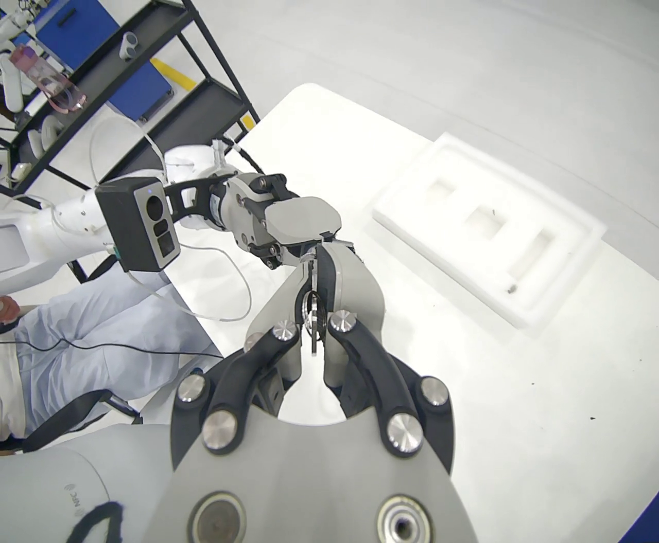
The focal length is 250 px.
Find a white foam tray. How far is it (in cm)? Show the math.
Pixel: (511, 240)
Edge pixels: (413, 164), (572, 285)
Size in the image = sqrt((572 - 413)^2 + (285 - 164)^2) = 200 px
Actual size ≈ 31.8 cm
Distance = focal length * actual size / size in the image = 250 * 31.8 / 200 = 39.8 cm
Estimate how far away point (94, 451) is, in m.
0.294
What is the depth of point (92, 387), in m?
0.552
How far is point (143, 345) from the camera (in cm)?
60.9
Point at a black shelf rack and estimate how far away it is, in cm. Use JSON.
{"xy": [211, 108], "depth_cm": 103.9}
